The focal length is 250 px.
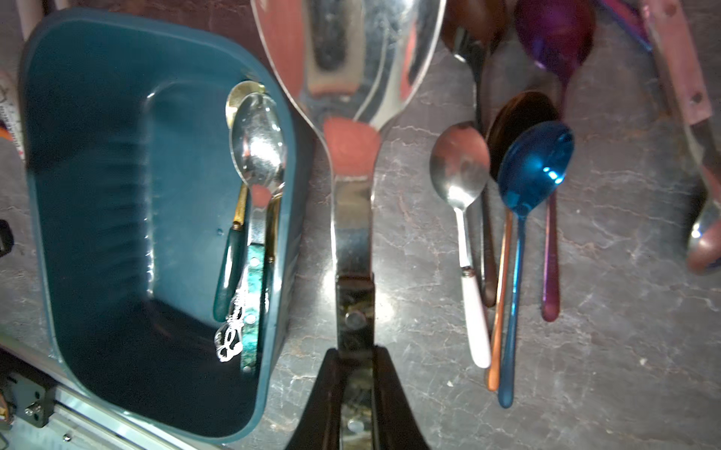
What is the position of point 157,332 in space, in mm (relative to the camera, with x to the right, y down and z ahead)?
(-182, 96, 232)

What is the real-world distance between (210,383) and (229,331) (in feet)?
0.141

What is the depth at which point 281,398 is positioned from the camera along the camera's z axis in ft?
0.820

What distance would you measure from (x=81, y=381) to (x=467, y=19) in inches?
13.75

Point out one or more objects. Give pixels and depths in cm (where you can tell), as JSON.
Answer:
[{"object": "large steel spoon", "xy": [351, 78]}, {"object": "dark teal storage box", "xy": [97, 156], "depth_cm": 17.7}]

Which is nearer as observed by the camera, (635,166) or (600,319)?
(635,166)

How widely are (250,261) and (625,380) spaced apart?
0.983 feet

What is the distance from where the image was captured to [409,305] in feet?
0.679

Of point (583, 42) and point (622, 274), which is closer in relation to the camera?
point (583, 42)

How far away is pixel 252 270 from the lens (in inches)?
7.63

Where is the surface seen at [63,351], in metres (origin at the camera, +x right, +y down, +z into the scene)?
(-0.207, 0.087, 0.179)

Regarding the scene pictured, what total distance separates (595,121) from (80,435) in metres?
0.596

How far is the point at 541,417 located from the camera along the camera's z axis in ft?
0.696

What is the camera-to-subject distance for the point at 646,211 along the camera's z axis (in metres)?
0.166

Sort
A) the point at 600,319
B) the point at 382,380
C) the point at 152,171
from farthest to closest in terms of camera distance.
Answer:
the point at 152,171
the point at 600,319
the point at 382,380

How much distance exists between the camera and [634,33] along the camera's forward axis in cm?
14.4

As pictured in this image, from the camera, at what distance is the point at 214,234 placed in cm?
21.4

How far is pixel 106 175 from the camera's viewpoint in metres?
0.184
